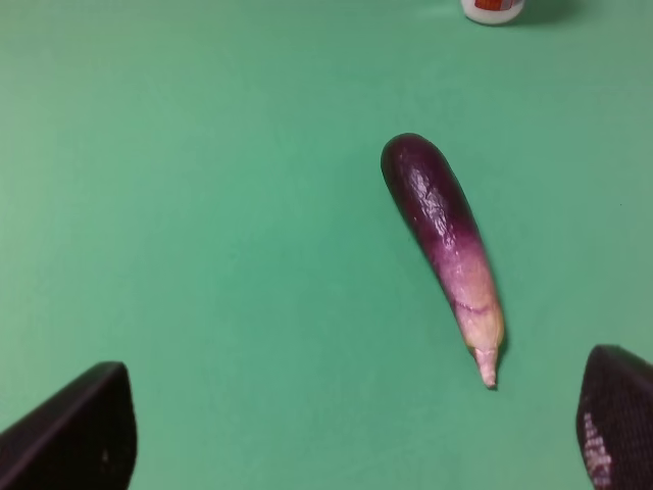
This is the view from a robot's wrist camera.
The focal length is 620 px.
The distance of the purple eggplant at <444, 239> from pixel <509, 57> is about 20.1 centimetres.
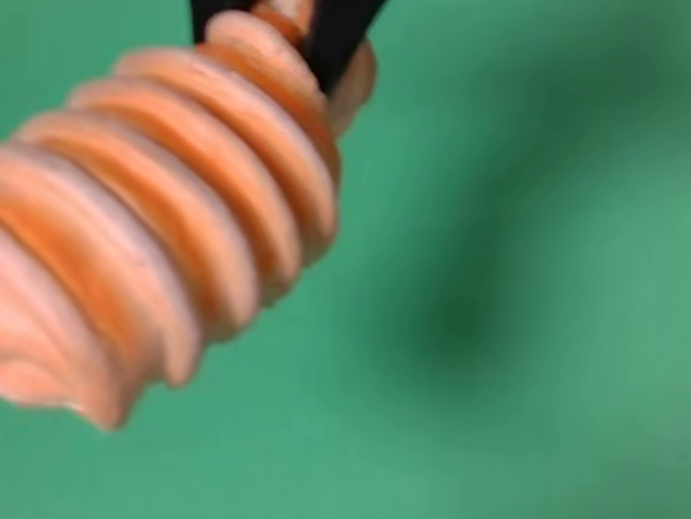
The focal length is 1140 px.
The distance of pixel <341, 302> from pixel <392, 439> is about 5.2 centimetres.
